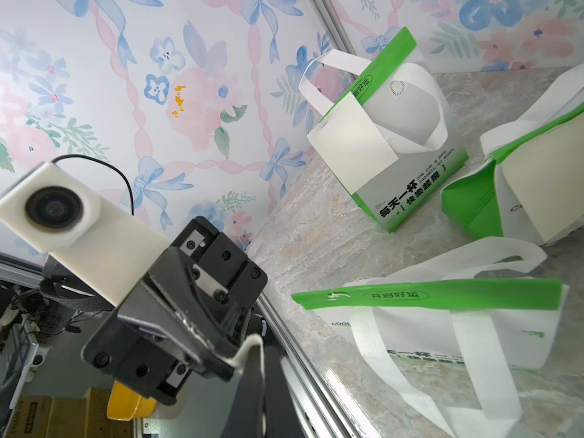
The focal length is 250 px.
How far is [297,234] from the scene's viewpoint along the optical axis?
2.334ft

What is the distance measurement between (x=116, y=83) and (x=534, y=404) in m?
0.88

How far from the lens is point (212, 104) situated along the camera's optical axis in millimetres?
646

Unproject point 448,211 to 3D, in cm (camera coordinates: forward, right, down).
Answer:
(43.5, 25.9, -1.1)

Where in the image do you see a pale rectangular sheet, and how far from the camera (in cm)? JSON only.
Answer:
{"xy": [561, 182], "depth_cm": 25.5}

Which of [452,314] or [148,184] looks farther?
[148,184]

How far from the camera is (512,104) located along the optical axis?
52.1 centimetres

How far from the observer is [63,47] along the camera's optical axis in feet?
1.48

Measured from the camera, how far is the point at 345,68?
438 mm

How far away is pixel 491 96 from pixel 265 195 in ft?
2.01

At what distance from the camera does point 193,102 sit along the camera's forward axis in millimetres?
617

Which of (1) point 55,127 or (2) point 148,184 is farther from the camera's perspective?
(2) point 148,184

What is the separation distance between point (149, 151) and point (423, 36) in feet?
2.39

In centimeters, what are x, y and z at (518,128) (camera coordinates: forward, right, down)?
(26.1, 22.0, -8.3)

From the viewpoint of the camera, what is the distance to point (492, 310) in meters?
0.20

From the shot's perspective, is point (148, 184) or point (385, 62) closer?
point (385, 62)

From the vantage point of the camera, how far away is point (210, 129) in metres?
0.67

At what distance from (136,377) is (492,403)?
26.0 cm
